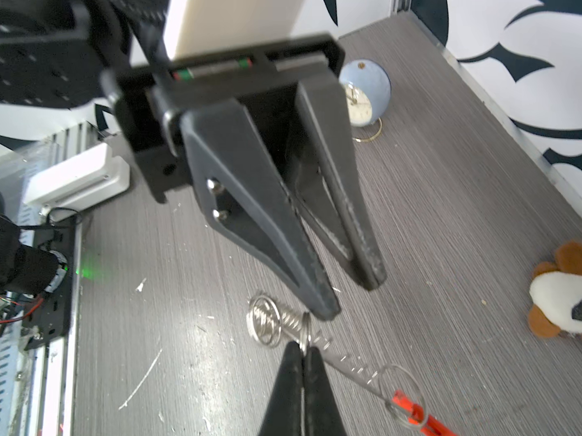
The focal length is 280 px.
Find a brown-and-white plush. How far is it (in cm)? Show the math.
Position in the image: (575, 305)
Edge pixels: (574, 333), (579, 242)
Size in pixels = sqrt((579 - 574)^2 + (333 - 242)^2) = 91 px
True size: about 9.6 cm
Depth = focal length * true size / size in pixels = 280 * 9.6 / 91 = 29.5 cm
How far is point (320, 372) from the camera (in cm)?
7.8
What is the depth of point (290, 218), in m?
0.09
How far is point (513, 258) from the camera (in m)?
0.35
